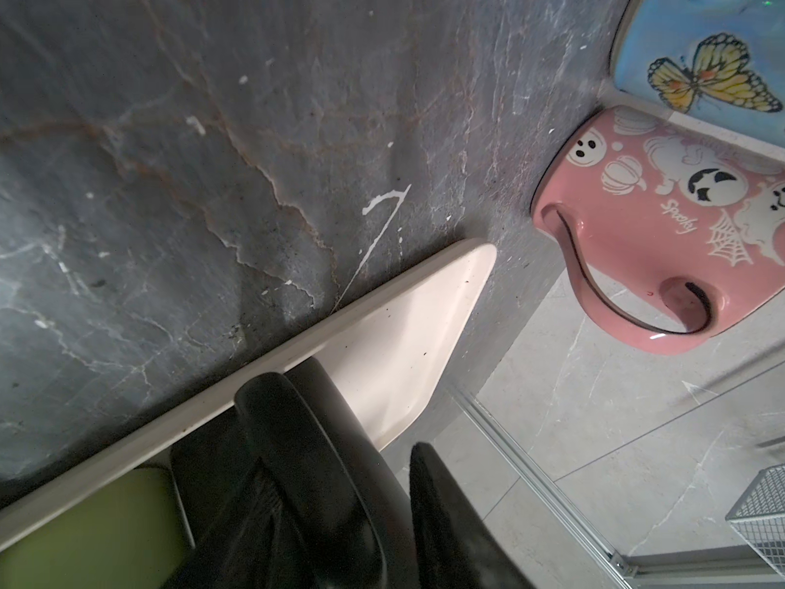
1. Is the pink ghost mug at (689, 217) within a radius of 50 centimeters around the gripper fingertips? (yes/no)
yes
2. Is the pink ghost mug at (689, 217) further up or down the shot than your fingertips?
up
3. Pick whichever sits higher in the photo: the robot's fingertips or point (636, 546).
the robot's fingertips
